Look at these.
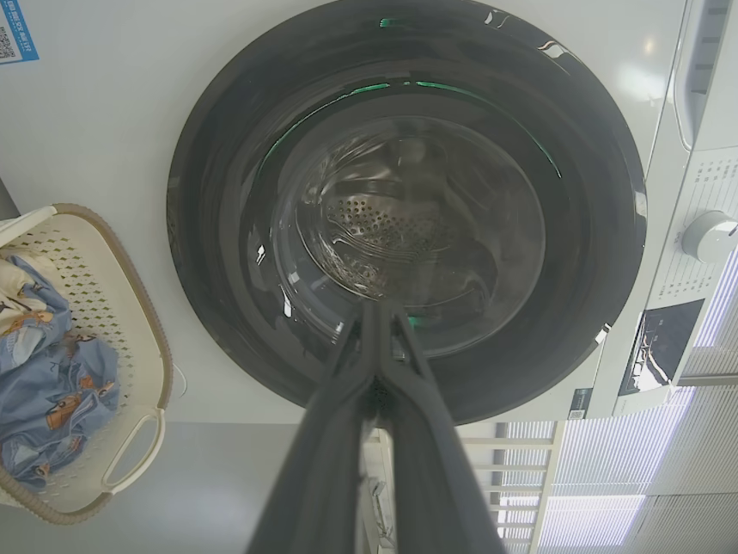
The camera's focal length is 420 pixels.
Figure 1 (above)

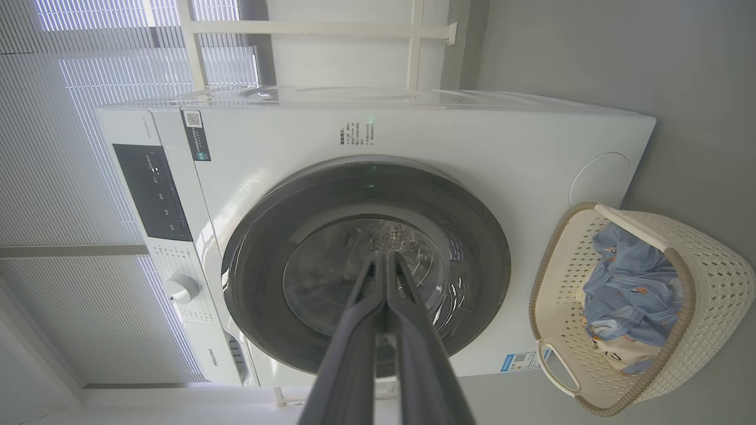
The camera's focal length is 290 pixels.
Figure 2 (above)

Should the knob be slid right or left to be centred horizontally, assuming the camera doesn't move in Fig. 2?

right

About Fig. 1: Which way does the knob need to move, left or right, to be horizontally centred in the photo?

left

